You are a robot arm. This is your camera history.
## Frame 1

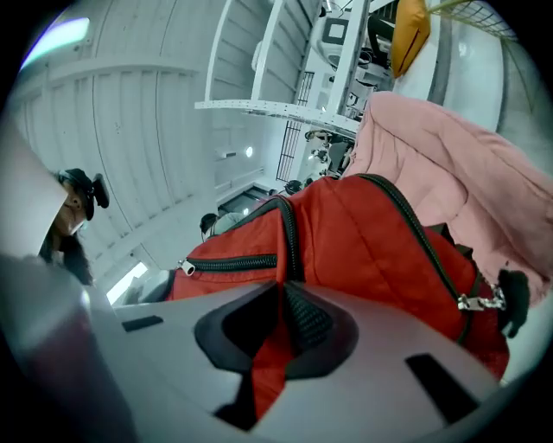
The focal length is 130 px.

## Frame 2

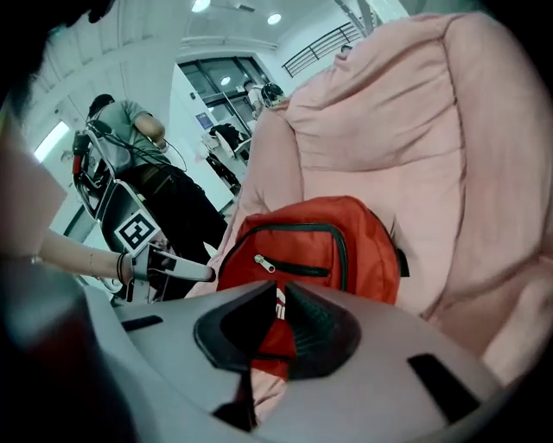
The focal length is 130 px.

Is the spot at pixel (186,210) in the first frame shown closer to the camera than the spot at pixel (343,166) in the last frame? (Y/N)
N.
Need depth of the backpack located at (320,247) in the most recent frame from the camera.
0.19 meters.
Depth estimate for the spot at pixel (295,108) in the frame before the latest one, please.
0.52 meters.
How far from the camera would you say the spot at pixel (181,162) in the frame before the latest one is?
1.53 meters.
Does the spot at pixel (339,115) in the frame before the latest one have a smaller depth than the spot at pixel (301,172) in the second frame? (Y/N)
N.
